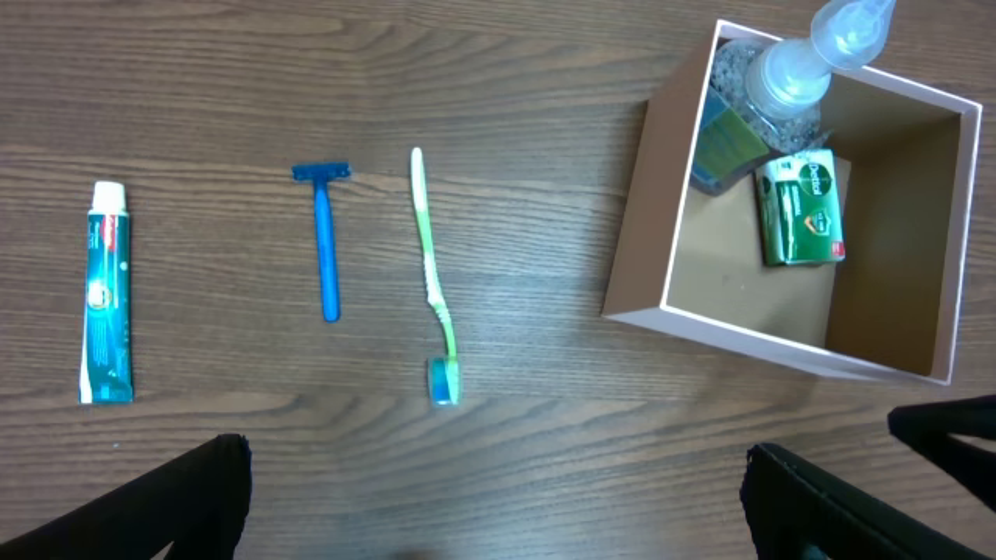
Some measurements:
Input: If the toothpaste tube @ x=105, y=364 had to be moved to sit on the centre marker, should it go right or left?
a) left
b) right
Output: b
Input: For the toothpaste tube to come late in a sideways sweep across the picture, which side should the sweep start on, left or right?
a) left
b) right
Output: b
